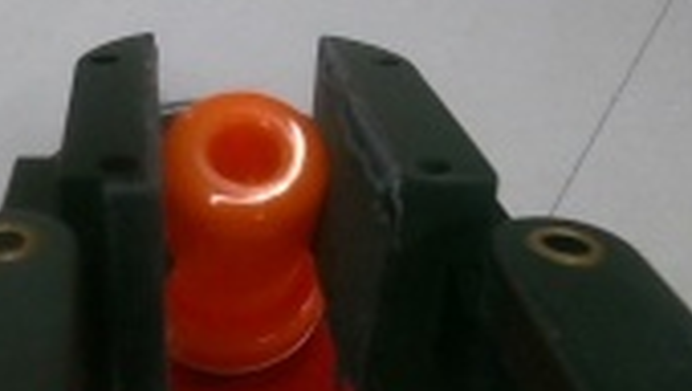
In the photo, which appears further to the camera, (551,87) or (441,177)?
(551,87)

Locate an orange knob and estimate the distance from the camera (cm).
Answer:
(242, 221), 9.7 cm

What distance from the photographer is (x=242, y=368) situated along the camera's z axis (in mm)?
105

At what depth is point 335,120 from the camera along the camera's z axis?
0.100m

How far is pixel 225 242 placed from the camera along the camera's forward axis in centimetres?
9.7

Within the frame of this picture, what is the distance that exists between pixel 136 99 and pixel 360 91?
0.024 meters

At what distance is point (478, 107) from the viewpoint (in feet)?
0.539

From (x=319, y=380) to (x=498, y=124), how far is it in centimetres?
7.1

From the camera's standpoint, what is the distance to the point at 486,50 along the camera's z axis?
0.172 m

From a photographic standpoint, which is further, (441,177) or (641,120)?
(641,120)

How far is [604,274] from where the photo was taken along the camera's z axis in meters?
0.075

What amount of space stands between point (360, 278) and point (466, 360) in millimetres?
13

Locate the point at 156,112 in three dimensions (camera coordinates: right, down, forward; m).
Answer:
(-0.019, -0.008, 0.088)

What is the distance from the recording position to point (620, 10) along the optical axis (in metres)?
0.186

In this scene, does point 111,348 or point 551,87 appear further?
point 551,87

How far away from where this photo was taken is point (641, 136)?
16.9 cm

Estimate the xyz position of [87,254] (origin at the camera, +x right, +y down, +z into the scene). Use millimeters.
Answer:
(-23, 5, 76)
